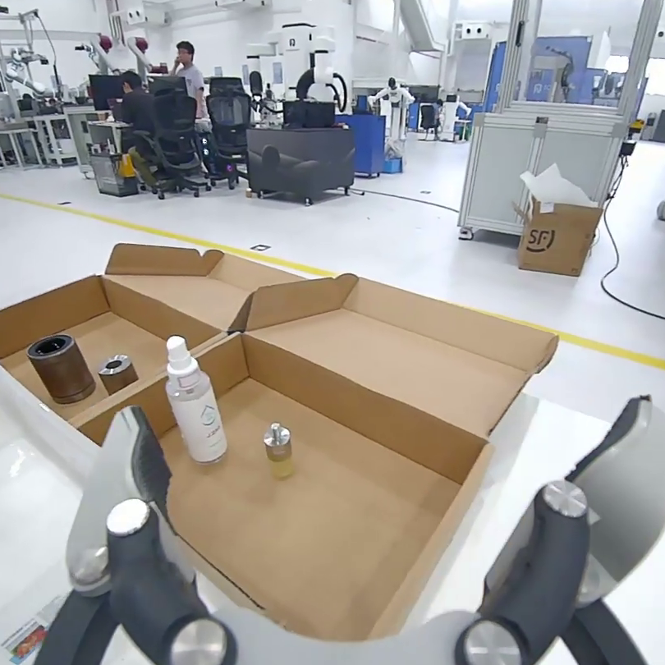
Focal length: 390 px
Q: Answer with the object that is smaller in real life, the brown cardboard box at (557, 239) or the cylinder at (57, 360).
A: The cylinder
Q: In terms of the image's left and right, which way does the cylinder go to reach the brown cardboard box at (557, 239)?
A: Right
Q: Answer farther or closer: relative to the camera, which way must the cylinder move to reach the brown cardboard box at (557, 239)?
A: Farther
